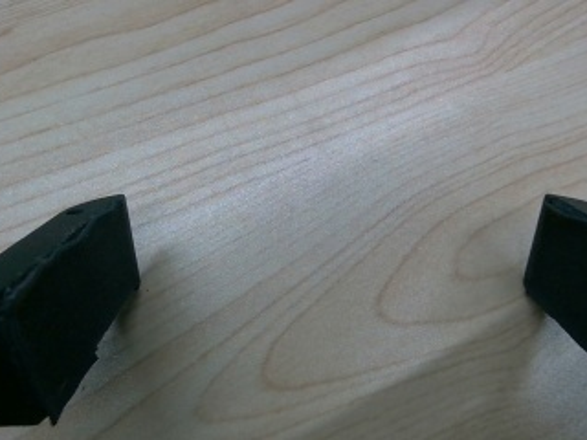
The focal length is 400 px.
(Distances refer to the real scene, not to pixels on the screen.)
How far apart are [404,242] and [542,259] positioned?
0.031 m

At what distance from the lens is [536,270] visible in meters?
0.082

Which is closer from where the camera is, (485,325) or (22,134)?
(485,325)

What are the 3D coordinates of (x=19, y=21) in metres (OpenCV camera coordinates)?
(-0.089, -0.065, 0.130)

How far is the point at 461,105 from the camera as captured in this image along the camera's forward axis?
117 mm

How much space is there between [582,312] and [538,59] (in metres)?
0.090

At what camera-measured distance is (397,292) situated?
0.096 m

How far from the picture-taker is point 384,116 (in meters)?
0.115

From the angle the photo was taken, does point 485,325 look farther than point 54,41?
No

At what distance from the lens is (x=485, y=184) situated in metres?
0.107

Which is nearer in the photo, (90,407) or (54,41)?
(90,407)

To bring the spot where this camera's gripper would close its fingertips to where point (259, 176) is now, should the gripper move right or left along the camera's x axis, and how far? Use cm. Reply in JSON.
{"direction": "left", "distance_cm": 2.2}

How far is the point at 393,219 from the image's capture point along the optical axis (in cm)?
10.3

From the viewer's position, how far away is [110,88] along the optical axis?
0.392ft

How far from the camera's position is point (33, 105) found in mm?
117

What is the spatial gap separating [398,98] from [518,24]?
0.176 feet

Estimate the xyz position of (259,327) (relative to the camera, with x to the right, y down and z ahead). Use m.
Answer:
(-0.008, 0.025, 0.093)

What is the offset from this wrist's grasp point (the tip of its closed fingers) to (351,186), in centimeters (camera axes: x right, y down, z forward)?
(0.3, -1.1, -0.5)

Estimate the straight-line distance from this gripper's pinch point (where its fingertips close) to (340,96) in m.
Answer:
0.040

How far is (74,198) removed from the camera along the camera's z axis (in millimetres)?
106

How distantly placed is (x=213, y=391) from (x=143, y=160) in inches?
2.48

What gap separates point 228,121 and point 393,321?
70mm

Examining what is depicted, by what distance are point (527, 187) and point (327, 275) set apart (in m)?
0.060

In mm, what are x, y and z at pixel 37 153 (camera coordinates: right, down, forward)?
(-71, -19, 111)

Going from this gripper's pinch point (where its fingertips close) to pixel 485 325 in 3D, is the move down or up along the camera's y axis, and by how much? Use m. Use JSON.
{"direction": "down", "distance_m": 0.023}
